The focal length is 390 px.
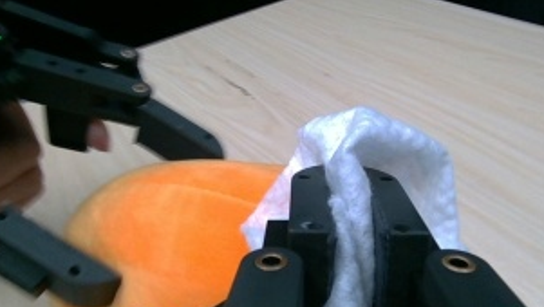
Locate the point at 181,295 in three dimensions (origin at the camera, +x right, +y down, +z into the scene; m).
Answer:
(-0.022, 0.034, 0.095)

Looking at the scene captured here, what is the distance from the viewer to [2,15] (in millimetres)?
170

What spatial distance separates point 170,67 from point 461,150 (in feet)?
1.072

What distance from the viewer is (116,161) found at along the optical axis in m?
0.336

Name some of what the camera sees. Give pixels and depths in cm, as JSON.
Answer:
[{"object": "white wipe", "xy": [364, 139], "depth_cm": 10.5}]

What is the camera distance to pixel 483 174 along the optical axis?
268 mm

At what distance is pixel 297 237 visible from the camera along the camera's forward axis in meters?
0.073

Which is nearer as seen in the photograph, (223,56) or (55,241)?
(55,241)

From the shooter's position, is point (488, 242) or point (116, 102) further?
point (488, 242)

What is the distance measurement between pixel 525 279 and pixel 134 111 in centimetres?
21.6

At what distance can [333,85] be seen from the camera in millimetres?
388

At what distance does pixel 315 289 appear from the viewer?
0.075 metres

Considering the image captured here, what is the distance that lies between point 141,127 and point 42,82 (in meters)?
0.040

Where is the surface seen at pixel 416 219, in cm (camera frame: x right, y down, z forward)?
(2.8, 1.3, 7.5)

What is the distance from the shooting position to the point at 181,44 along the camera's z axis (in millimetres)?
514

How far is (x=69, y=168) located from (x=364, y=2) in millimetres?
441

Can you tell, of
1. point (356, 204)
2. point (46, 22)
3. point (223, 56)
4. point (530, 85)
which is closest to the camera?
point (356, 204)

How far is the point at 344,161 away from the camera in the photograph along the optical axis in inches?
3.68
